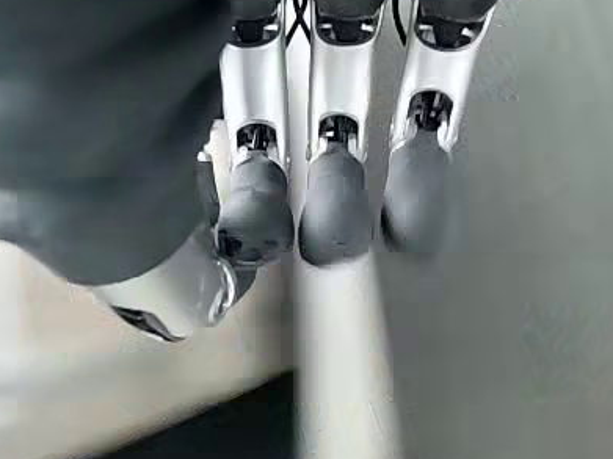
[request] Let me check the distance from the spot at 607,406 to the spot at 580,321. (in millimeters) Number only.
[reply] 96
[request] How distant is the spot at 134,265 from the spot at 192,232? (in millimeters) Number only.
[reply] 10
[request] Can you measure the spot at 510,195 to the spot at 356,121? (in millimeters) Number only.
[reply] 523
